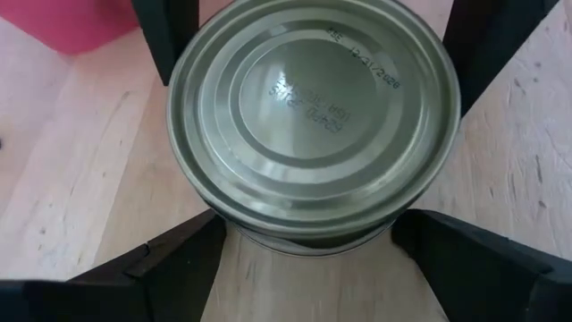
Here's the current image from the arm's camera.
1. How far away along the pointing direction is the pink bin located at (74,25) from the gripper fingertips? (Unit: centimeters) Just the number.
5
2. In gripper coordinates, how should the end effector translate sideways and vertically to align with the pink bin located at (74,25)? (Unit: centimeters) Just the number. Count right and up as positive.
[-11, 7]
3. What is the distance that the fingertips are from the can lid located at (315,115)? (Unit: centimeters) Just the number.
4
